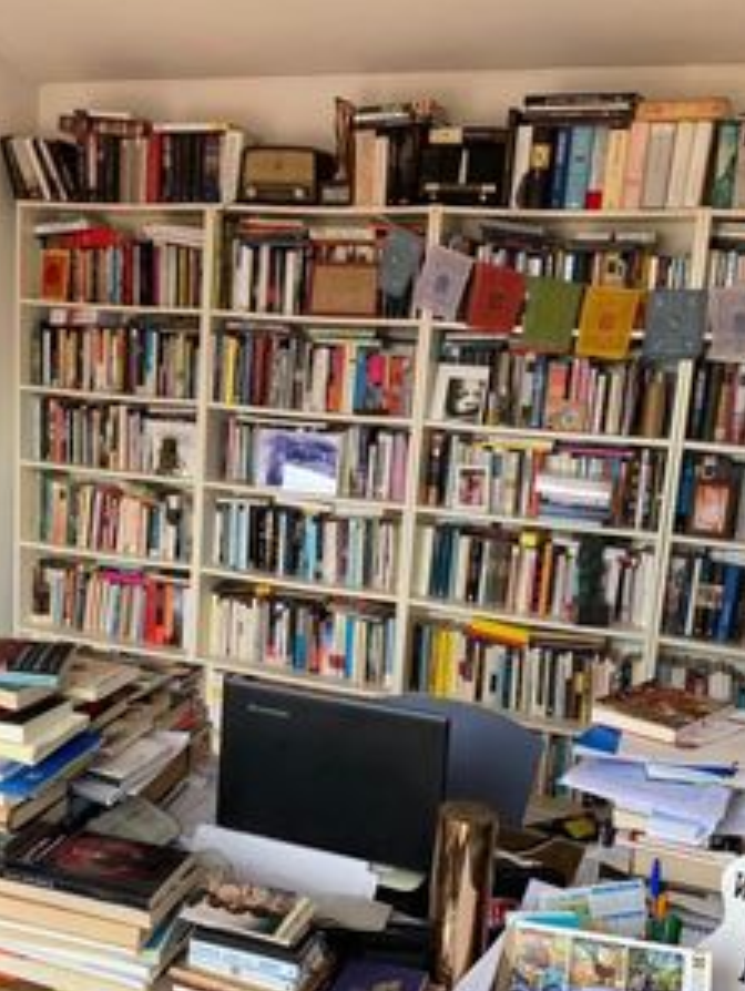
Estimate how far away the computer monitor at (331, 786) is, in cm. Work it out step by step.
Edges: (218, 752), (444, 796)
Real span: about 35.4 cm
Apparent span = sqrt((444 - 218)^2 + (796 - 752)^2) = 230 px
Focal length: about 1170 px
Depth = focal length * real span / apparent span = 1170 * 35.4 / 230 = 180.1 cm
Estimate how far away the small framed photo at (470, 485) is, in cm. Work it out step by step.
Edges: (467, 463), (467, 510)
Real span: about 16.1 cm
Apparent span = 510 - 463 = 47 px
Depth = focal length * real span / apparent span = 1170 * 16.1 / 47 = 400.8 cm
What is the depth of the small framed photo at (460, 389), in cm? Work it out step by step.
Edges: (460, 363), (460, 421)
Real span: about 19.8 cm
Apparent span = 421 - 363 = 58 px
Depth = focal length * real span / apparent span = 1170 * 19.8 / 58 = 399.4 cm
